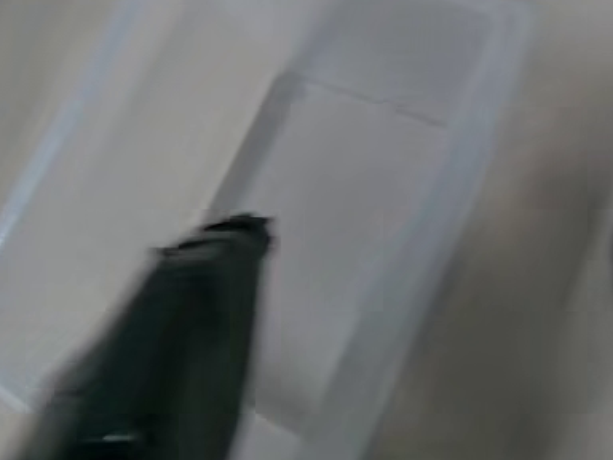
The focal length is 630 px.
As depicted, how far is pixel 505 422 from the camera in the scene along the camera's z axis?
0.12m

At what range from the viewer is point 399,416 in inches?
5.11

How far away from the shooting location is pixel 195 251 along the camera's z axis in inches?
3.35

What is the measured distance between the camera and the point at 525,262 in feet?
0.42

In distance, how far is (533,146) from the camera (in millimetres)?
134

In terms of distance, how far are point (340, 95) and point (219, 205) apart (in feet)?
0.14

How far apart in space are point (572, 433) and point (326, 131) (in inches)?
3.58

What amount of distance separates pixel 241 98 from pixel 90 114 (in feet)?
0.16

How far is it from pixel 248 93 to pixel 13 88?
9.3 centimetres

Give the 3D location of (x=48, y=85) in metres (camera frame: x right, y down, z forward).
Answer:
(-0.084, -0.047, 0.211)

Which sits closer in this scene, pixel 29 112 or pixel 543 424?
pixel 543 424

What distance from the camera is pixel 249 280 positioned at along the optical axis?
0.10 m

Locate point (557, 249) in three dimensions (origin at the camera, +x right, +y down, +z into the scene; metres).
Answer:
(0.052, 0.004, 0.126)

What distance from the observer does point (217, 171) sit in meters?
0.17

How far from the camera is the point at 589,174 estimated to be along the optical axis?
0.13m

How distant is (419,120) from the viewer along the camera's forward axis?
0.490 ft

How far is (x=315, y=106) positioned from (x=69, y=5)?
0.343 ft

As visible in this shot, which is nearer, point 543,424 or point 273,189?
point 543,424

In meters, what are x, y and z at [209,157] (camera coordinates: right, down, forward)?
(-0.026, -0.020, 0.176)
